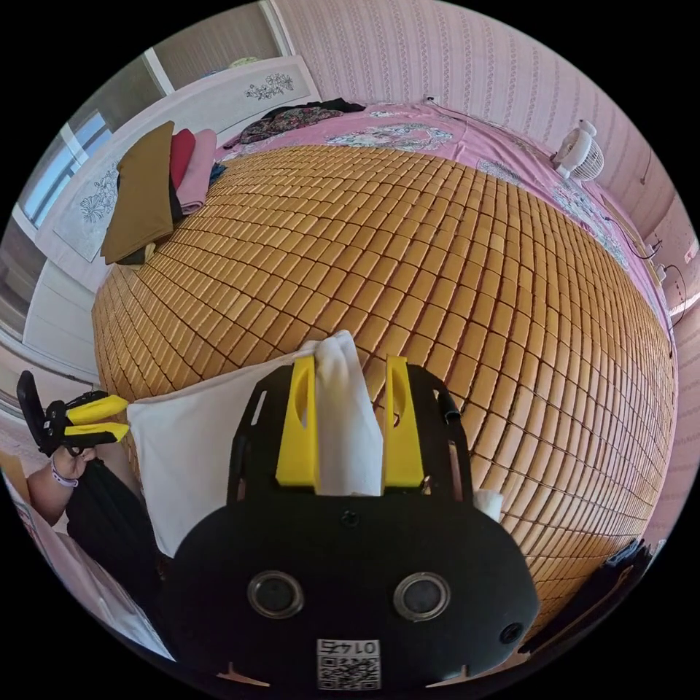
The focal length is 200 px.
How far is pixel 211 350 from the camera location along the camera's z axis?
0.218 meters

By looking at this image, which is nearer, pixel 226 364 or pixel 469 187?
pixel 226 364

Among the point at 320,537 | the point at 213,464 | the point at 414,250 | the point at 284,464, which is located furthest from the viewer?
the point at 414,250

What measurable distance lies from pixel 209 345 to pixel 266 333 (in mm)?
85

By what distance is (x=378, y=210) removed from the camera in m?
0.254

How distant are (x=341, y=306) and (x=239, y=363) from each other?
129 millimetres

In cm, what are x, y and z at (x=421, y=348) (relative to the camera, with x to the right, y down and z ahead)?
(6.6, -0.7, 18.8)

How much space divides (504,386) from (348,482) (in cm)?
17.0

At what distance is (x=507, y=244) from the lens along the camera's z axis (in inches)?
8.31

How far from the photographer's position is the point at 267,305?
0.227 meters

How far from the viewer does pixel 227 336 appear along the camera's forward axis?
22.1cm

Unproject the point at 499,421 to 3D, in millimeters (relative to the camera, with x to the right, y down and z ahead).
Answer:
(139, 61, 156)

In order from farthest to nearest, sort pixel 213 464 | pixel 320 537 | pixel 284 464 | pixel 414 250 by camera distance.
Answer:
pixel 414 250, pixel 213 464, pixel 284 464, pixel 320 537

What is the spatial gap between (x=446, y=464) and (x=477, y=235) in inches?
11.57

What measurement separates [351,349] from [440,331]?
0.090 m

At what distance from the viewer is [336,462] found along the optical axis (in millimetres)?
162

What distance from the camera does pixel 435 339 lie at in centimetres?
18.9

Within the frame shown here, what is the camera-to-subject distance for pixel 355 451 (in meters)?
0.163

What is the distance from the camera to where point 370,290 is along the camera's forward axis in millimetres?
214

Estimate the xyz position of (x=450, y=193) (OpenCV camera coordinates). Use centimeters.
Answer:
(16.4, -26.9, 25.2)

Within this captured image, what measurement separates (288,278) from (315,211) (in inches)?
5.47

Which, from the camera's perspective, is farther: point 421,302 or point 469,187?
point 469,187

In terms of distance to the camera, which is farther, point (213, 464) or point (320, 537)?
point (213, 464)
